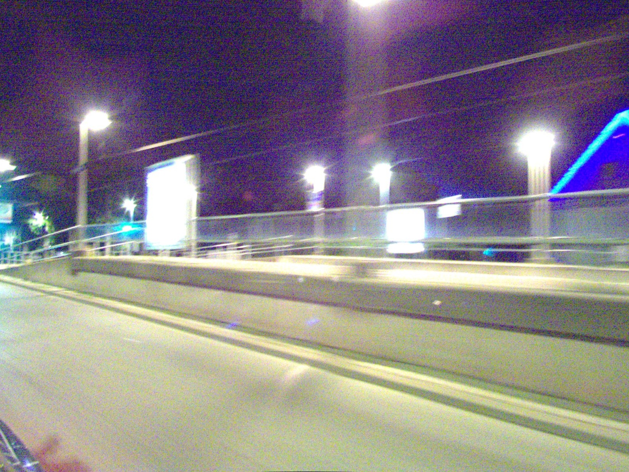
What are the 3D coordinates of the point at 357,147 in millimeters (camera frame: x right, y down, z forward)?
(551, -1110, 5054)

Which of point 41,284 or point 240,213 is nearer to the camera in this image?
point 240,213

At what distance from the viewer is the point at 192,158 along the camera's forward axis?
8089 millimetres

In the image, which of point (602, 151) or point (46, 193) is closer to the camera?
point (602, 151)

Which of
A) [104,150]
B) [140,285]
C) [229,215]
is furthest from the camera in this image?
[104,150]

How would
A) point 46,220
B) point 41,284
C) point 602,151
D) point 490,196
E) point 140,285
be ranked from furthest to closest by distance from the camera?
1. point 46,220
2. point 602,151
3. point 41,284
4. point 140,285
5. point 490,196

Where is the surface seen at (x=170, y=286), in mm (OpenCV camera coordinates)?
(-2951, 1001, 8009)

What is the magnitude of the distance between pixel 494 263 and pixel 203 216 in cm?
911

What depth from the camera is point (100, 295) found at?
979 cm

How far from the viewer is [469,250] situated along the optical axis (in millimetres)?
24485

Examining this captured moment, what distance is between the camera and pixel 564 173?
33.8 metres

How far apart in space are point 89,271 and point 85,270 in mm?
215

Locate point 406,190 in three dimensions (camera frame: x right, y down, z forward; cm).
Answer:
(945, -459, 4056)

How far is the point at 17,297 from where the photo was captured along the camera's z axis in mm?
10212

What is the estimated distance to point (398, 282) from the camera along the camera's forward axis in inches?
179

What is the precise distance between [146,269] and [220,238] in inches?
93.6

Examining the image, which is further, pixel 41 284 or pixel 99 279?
pixel 41 284

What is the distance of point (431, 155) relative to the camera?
40.0 ft

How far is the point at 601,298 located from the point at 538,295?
1.52ft

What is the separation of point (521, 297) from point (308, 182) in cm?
5082

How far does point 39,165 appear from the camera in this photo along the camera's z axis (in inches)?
2459

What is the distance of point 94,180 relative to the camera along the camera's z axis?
47974mm

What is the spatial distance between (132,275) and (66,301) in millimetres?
1947
